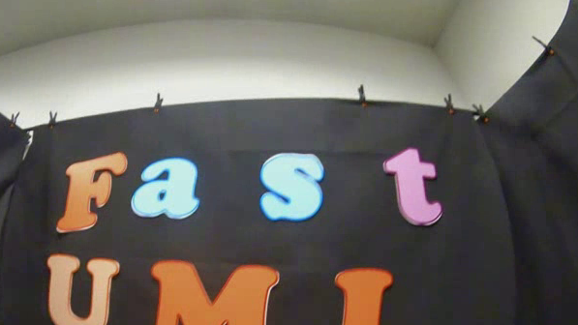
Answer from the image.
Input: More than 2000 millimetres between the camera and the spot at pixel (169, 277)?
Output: No
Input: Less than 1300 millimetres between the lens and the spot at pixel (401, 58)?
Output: No
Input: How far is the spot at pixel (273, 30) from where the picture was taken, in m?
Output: About 2.460 metres
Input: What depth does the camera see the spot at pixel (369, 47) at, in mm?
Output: About 2514 millimetres
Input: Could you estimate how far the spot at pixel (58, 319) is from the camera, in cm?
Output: About 72.1 centimetres
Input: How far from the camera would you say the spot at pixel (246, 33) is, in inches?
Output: About 94.3 inches
